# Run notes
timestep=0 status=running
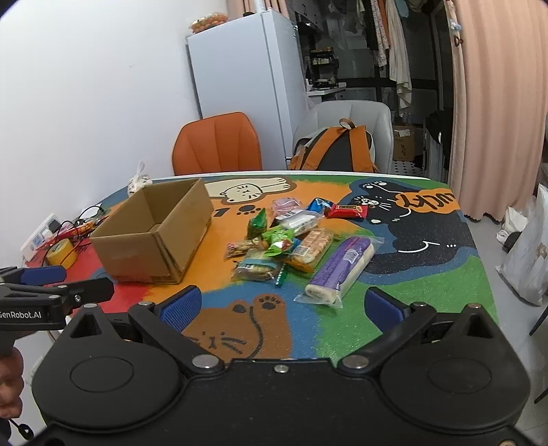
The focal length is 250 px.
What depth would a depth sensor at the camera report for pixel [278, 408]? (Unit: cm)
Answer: Approximately 4.2 cm
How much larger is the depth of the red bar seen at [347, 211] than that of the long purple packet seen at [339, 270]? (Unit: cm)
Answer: Approximately 15.2 cm
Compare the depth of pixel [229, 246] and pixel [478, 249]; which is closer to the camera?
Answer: Pixel [229, 246]
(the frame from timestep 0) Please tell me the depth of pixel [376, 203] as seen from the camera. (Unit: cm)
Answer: Approximately 50.3 cm
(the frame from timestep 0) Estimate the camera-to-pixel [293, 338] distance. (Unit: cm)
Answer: Approximately 27.0 cm
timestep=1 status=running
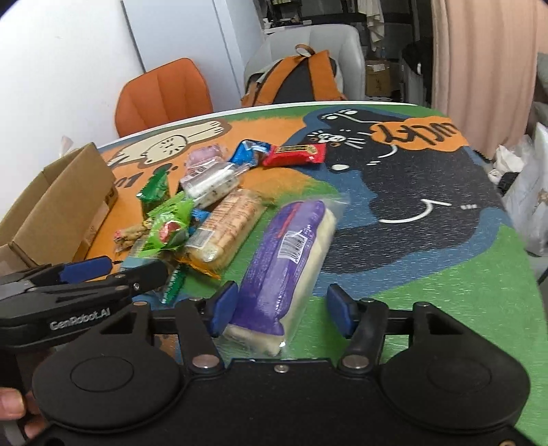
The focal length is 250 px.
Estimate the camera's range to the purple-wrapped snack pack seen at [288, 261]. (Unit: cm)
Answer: Approximately 14.0 cm
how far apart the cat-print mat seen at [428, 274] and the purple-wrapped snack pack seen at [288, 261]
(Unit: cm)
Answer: Approximately 10.9 cm
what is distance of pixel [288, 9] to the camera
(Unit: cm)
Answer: Approximately 219.0 cm
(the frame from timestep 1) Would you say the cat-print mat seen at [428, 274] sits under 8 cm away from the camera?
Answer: No
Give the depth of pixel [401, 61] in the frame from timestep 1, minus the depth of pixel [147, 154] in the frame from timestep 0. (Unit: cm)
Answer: 25.2 cm
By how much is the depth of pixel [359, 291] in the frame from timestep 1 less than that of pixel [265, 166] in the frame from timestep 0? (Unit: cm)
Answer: 125.5 cm
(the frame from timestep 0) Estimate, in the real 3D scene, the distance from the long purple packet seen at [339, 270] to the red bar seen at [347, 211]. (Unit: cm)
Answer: Approximately 18.0 cm
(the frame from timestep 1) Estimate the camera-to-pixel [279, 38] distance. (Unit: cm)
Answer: Approximately 77.7 cm
